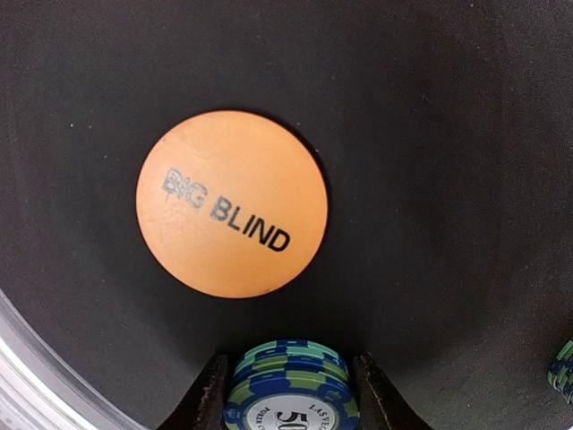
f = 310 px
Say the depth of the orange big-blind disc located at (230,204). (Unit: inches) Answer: 2.9
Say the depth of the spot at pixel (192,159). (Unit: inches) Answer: 2.8
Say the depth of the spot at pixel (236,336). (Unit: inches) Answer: 3.5
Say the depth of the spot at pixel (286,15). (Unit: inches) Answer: 2.5
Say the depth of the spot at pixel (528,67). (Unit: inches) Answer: 2.5
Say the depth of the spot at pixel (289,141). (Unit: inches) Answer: 2.8
